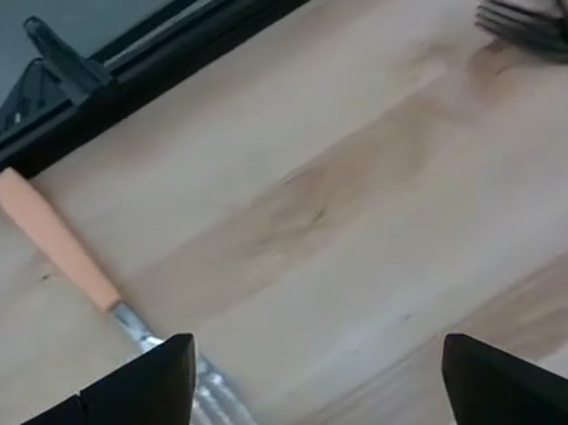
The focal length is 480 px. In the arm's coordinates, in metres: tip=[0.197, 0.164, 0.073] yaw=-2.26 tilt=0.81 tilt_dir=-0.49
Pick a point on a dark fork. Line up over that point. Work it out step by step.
Dark fork: pixel (530, 28)
Going straight down, the gripper lands at: (350, 413)
Error right in the picture ≈ 0.101 m
Error up in the picture ≈ 0.176 m
Picture right, in the arm's axes = (cos(yaw), sin(yaw)) = (cos(-2.26), sin(-2.26)) = (-0.636, -0.772)
Picture up, in the arm's axes = (-sin(yaw), cos(yaw)) = (0.772, -0.636)
Move = error right · picture right + error up · picture up = 0.101 · (-0.636, -0.772) + 0.176 · (0.772, -0.636) = (0.072, -0.190) m
Target = tip + move = (0.197, 0.164) + (0.072, -0.190) = (0.269, -0.026) m
Distance to move = √(0.072² + (-0.190)²) = 0.203 m
Lined up to begin with (within 0.02 m)? 0.203 ≥ 0.02, so no
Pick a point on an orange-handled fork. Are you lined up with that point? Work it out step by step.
Orange-handled fork: pixel (27, 208)
Going straight down, the gripper lands at: (350, 413)
Error right in the picture ≈ -0.159 m
Error up in the picture ≈ 0.108 m
Picture right, in the arm's axes = (cos(yaw), sin(yaw)) = (cos(-2.26), sin(-2.26)) = (-0.636, -0.772)
Picture up, in the arm's axes = (-sin(yaw), cos(yaw)) = (0.772, -0.636)
Move = error right · picture right + error up · picture up = -0.159 · (-0.636, -0.772) + 0.108 · (0.772, -0.636) = (0.184, 0.054) m
Target = tip + move = (0.197, 0.164) + (0.184, 0.054) = (0.381, 0.218) m
Distance to move = √(0.184² + 0.054²) = 0.192 m
Lined up (within 0.02 m)? 0.192 ≥ 0.02, so no
